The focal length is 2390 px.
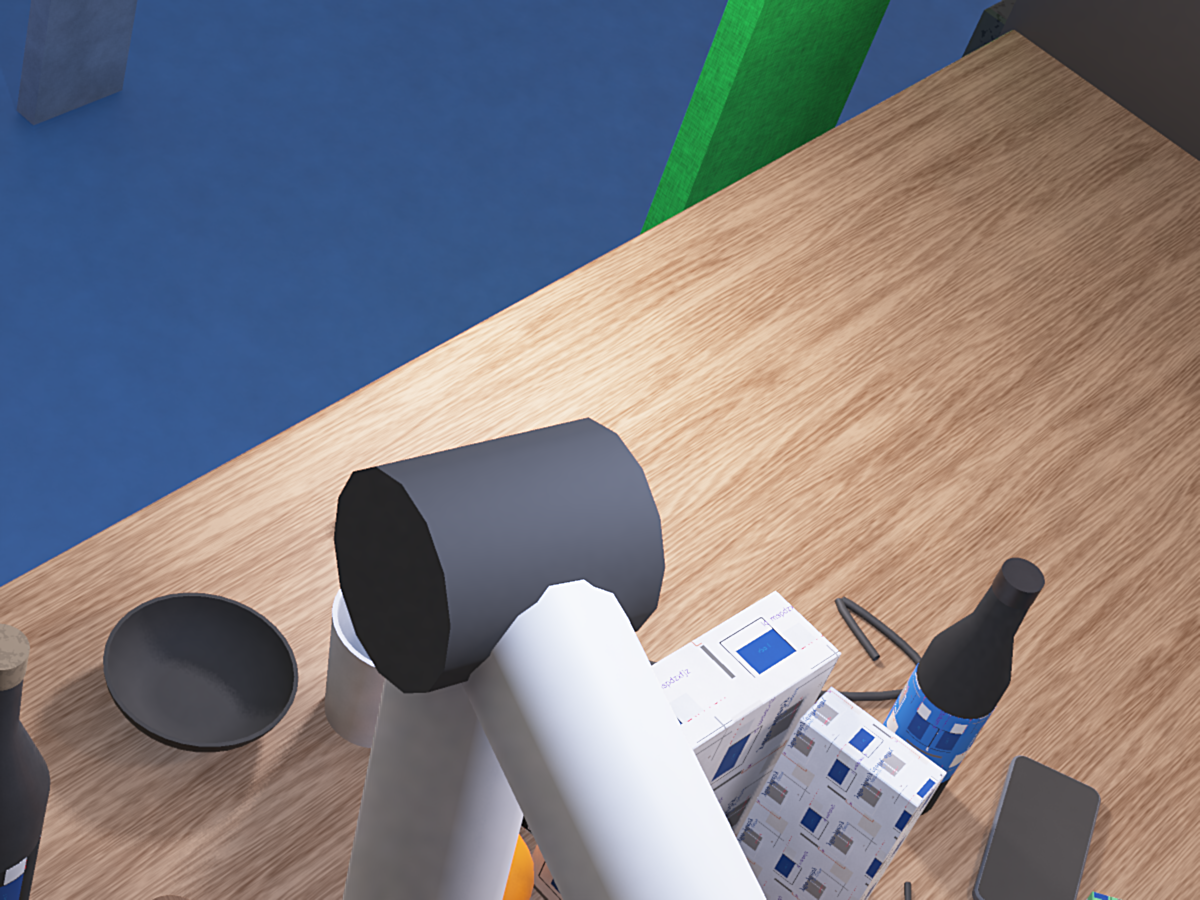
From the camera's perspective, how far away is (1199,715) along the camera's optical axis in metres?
1.847

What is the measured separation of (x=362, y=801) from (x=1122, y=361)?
3.715 feet

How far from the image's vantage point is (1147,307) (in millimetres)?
2201

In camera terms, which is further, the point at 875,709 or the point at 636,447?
the point at 636,447

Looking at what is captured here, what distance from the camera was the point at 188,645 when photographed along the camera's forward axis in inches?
63.61

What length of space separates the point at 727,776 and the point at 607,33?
8.246 feet

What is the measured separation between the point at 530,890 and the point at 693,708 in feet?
0.549

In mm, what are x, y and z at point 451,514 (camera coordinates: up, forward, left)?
(-28, 1037, 65)

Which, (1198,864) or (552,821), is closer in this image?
(552,821)

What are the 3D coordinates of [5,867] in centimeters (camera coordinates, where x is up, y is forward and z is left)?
(-22.6, 129.0, 32.1)

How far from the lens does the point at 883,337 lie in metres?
2.064

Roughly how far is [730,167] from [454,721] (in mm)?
1789

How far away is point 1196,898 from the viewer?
1716 mm

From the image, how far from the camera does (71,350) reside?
3050 millimetres

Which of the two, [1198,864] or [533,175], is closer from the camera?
[1198,864]

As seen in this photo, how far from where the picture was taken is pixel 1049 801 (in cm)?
173.1

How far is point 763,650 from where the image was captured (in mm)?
1496

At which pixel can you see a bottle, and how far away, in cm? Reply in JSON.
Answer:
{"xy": [965, 673], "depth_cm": 159.3}
